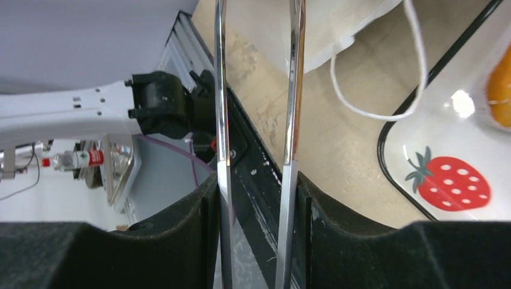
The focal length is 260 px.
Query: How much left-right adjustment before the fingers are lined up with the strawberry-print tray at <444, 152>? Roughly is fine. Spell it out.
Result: Right: sixteen centimetres.
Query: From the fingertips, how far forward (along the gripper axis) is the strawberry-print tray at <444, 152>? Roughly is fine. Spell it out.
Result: Six centimetres.
